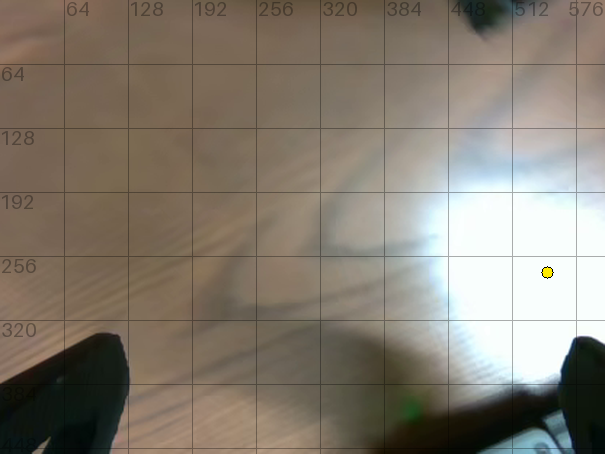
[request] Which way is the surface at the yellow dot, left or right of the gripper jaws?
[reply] Compared with the jaws, the surface at the yellow dot is off to the right.
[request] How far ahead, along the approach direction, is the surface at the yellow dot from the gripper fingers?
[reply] To be level with the surface at the yellow dot, the gripper must still advance 178 mm.
